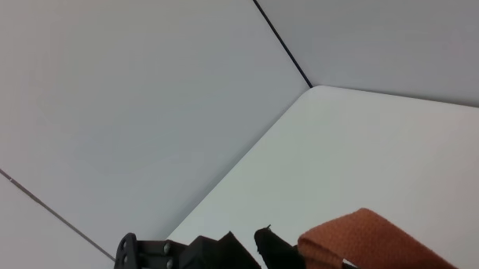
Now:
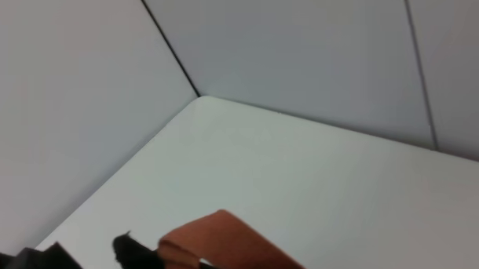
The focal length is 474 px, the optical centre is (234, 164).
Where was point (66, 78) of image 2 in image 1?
[184, 80]
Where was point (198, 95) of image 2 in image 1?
[310, 85]
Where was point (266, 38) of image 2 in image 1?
[385, 17]
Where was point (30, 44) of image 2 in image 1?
[152, 50]
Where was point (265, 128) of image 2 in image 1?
[385, 113]
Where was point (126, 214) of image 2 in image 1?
[247, 207]
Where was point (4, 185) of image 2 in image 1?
[135, 183]
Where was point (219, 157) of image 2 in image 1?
[337, 146]
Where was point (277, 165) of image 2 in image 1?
[402, 150]
